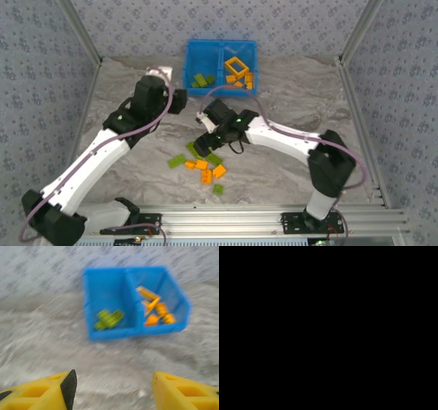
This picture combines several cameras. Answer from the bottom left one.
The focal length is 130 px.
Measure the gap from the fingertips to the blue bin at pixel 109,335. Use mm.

About 296 mm from the blue bin at pixel 109,335.

